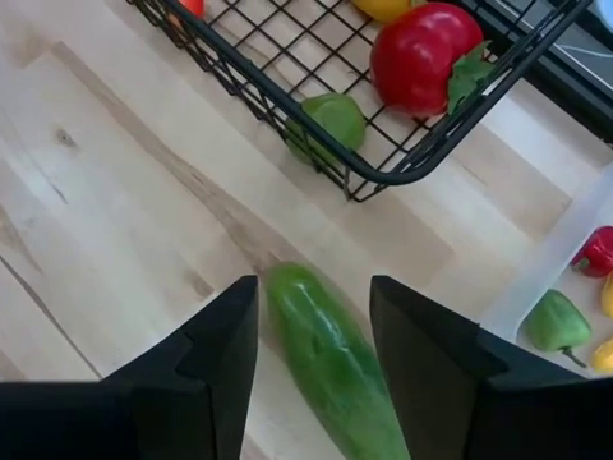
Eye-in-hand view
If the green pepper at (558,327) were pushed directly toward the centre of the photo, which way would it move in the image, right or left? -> Left.
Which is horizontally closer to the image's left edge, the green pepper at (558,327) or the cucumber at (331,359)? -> The cucumber.
